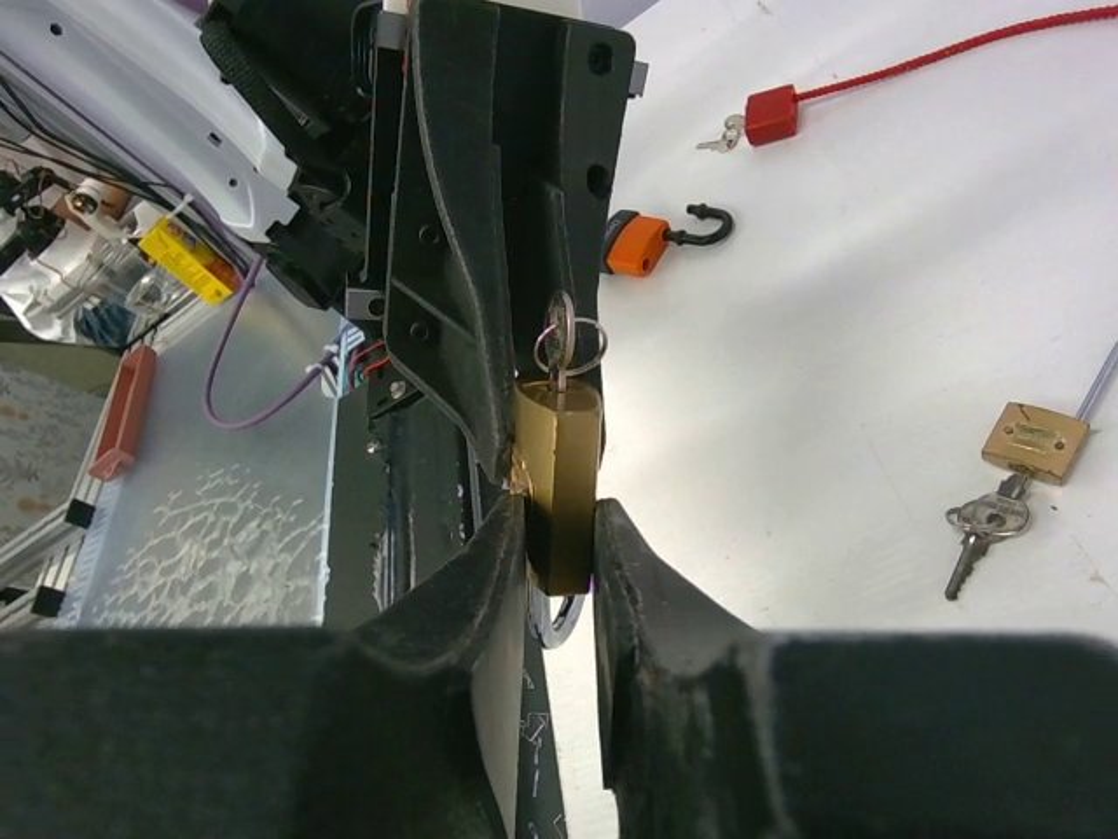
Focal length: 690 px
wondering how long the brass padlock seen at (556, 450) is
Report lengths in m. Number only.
0.042
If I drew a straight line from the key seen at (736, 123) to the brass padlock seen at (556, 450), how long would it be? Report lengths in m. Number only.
0.416
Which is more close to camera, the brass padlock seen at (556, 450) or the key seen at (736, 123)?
brass padlock
